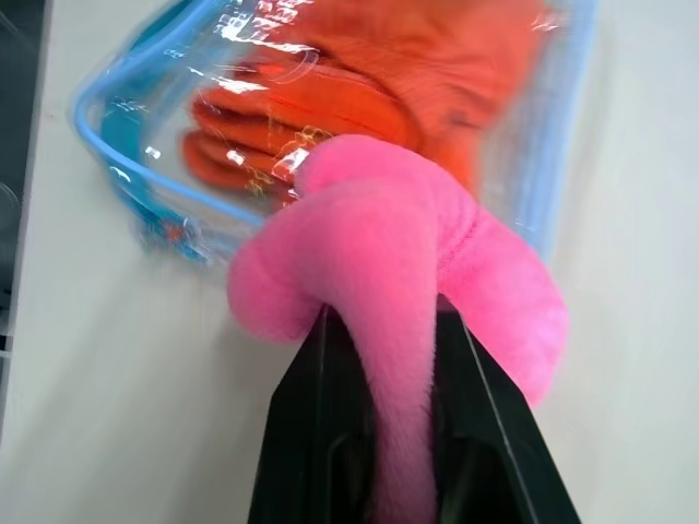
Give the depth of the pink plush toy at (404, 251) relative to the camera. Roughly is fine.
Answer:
7 cm
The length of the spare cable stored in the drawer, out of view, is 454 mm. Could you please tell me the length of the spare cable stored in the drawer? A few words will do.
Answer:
It is 454 mm.
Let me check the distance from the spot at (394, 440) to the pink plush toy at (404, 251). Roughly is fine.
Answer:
3 cm
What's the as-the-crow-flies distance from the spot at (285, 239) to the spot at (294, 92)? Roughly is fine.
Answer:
12 cm
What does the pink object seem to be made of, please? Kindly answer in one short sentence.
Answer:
It seems to be made of soft, fuzzy plush fabric.
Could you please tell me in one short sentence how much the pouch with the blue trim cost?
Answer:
I'm sorry, but I can't tell its price from the photo.
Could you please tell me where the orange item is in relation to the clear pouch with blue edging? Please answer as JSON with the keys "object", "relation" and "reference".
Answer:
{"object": "orange item", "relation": "in", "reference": "clear pouch with blue edging"}
